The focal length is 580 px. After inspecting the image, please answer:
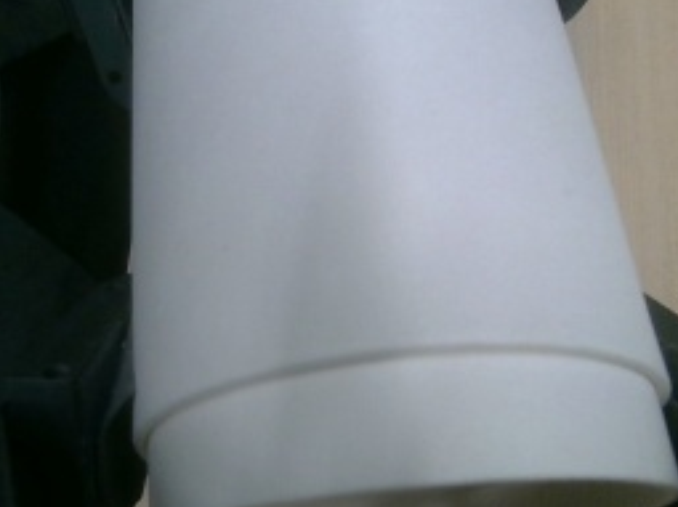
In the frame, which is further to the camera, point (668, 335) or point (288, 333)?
point (668, 335)

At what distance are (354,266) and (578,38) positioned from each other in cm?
18.4

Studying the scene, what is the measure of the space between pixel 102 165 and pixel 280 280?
0.231 meters

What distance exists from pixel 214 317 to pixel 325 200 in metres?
0.018

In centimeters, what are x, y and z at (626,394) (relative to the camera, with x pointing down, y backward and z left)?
(1.5, -6.3, -3.1)

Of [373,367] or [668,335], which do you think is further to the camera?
[668,335]

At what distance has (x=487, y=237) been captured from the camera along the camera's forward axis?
0.062 meters

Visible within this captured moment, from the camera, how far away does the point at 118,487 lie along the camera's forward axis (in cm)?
7.0

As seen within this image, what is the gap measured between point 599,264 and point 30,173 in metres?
0.260

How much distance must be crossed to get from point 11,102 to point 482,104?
263 millimetres

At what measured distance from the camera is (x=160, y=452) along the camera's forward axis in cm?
6.3

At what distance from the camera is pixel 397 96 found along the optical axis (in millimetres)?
65

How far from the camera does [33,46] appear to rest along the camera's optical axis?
0.269 metres

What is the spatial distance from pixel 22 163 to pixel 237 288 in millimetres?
243

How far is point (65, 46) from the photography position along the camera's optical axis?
0.279 m

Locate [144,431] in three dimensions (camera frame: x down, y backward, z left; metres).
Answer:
(0.020, -0.064, 0.022)

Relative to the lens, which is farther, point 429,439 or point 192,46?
point 192,46

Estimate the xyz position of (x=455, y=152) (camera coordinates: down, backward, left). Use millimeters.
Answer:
(-11, -64, -13)

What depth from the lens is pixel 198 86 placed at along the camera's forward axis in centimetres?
7.1

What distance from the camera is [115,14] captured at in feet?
0.370

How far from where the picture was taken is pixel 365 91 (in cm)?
6.5
